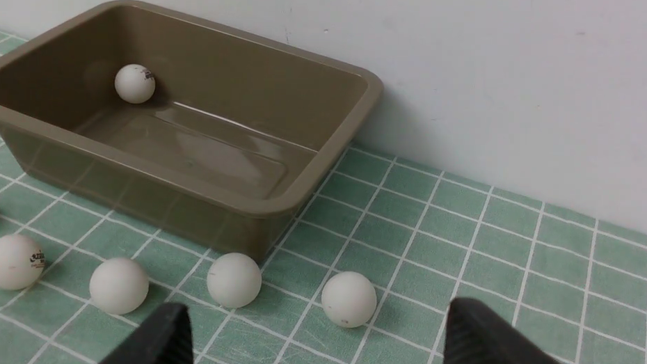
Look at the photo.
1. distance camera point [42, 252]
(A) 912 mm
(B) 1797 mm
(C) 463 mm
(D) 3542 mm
(C)
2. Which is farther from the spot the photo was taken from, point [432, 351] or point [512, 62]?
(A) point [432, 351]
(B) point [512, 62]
(B)
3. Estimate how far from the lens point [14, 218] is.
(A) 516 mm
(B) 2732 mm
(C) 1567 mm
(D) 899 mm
(A)
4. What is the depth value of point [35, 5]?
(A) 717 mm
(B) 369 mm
(A)
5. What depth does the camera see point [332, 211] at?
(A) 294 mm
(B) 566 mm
(B)
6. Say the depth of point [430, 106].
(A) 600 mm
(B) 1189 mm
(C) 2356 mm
(A)
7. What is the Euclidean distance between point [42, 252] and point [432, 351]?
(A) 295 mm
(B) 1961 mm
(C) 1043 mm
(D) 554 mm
(A)
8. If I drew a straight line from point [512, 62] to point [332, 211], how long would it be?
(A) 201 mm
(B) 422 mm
(A)
